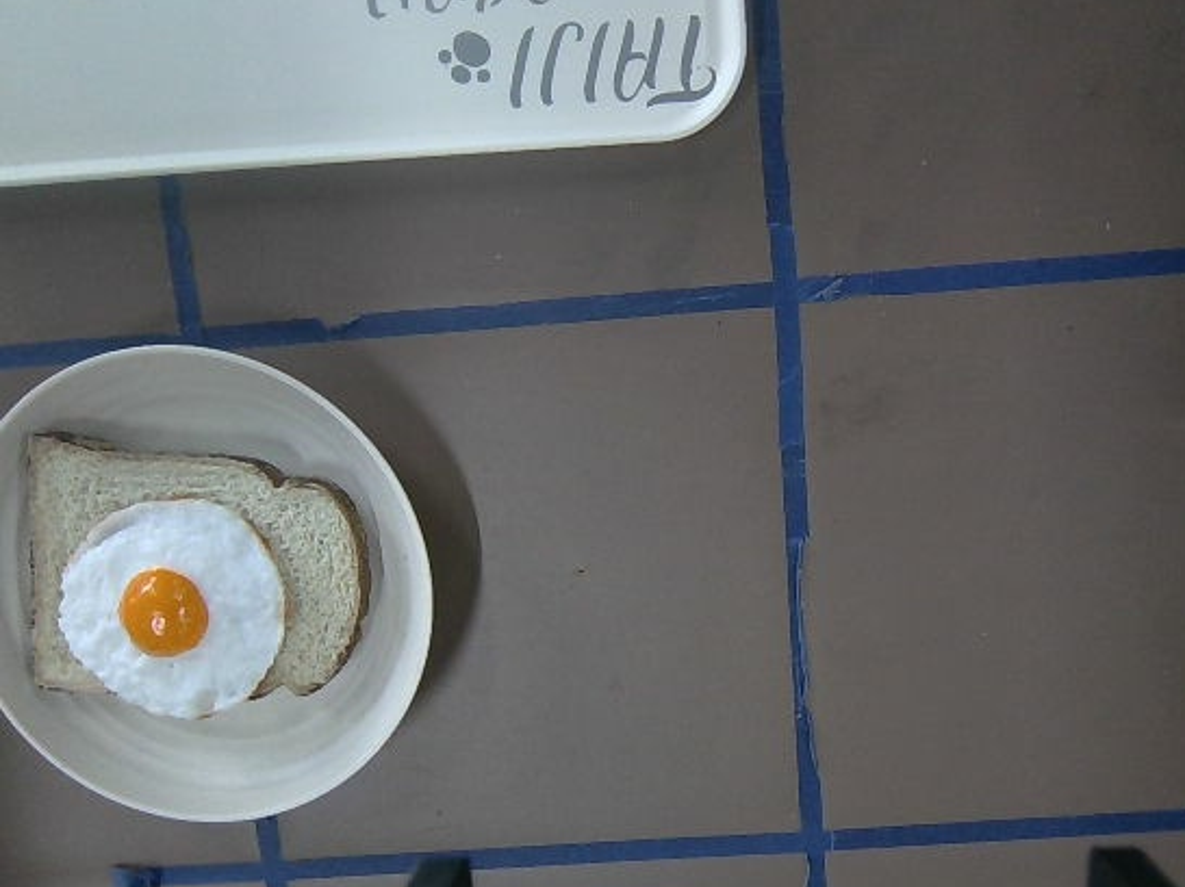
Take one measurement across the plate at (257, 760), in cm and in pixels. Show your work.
Real span ≈ 19.8 cm
Edge pixels: (215, 352), (215, 820)
Span in pixels = 820 - 352 = 468 px
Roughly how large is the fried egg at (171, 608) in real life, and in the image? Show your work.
Real span ≈ 9.1 cm
Edge pixels: (59, 608), (283, 608)
Span in pixels = 283 - 59 = 224 px
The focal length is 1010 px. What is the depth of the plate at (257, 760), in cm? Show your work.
Distance from the camera = focal length × real span / span in pixels = 1010 × 19.8 / 468 = 42.7 cm
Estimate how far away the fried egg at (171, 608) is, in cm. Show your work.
Distance from the camera = focal length × real span / span in pixels = 1010 × 9.1 / 224 = 41.0 cm
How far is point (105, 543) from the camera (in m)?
0.41
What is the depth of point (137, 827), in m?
0.46
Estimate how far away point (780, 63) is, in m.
0.39
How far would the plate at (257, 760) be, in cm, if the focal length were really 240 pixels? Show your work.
Distance from the camera = focal length × real span / span in pixels = 240 × 19.8 / 468 = 10.2 cm
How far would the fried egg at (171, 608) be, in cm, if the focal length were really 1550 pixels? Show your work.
Distance from the camera = focal length × real span / span in pixels = 1550 × 9.1 / 224 = 63.0 cm
